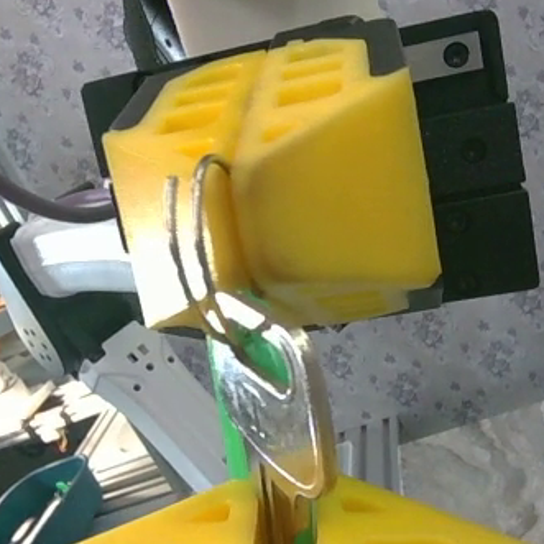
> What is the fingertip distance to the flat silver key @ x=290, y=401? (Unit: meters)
0.023 m
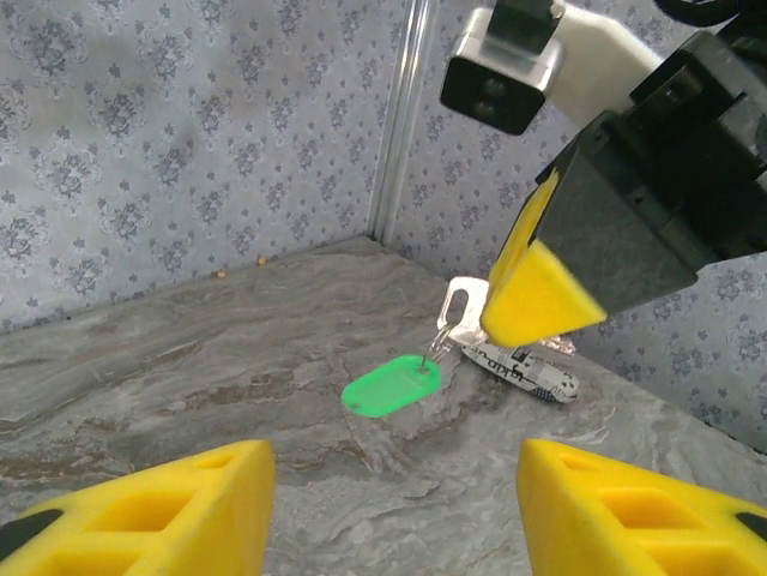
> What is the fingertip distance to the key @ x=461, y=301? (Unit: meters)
0.089 m
